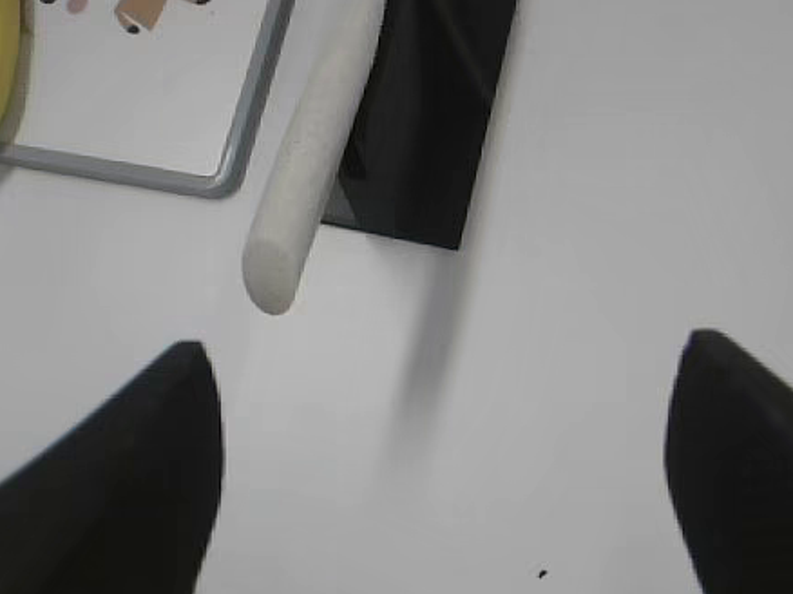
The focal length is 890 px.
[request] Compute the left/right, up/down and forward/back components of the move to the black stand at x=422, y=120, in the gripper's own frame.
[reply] The gripper should go 0.6 centimeters left, 5.3 centimeters down and 29.6 centimeters forward.
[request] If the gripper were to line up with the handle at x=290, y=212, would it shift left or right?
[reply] For the handle at x=290, y=212, it's left.
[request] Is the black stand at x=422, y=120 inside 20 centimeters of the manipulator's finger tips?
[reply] No
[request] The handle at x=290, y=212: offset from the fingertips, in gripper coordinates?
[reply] Using the gripper's own axes, the move from the fingertips to the handle at x=290, y=212 is 4.6 centimeters left, 3.7 centimeters down and 15.4 centimeters forward.
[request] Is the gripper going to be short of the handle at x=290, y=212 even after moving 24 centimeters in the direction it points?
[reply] No
